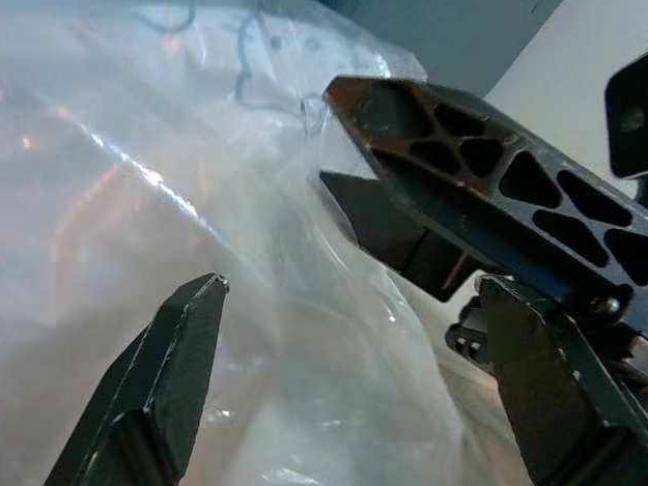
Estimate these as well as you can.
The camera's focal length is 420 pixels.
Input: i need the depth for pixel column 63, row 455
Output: Approx. 6.1 centimetres.
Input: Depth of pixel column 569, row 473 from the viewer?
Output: Approx. 7.0 centimetres.
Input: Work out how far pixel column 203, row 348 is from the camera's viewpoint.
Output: Approx. 8.5 centimetres.
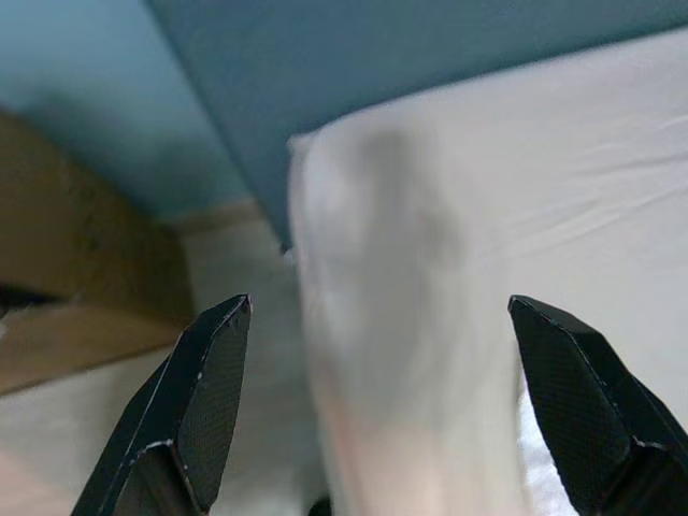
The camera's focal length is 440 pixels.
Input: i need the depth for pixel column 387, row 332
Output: Approx. 30.9 centimetres.
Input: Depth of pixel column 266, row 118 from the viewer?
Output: Approx. 41.5 centimetres.
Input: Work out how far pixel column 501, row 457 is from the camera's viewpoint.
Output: Approx. 26.5 centimetres.
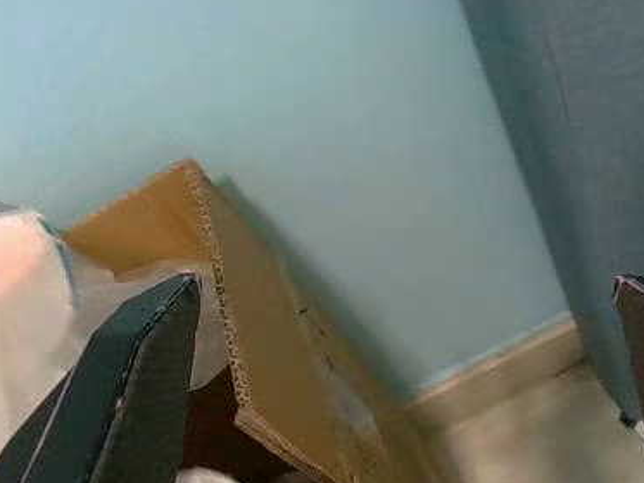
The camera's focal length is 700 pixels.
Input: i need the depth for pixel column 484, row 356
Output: Approx. 67.4 centimetres.
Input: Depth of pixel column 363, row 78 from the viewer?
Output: Approx. 44.1 centimetres.
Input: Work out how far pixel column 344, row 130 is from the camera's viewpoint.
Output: Approx. 46.4 centimetres.
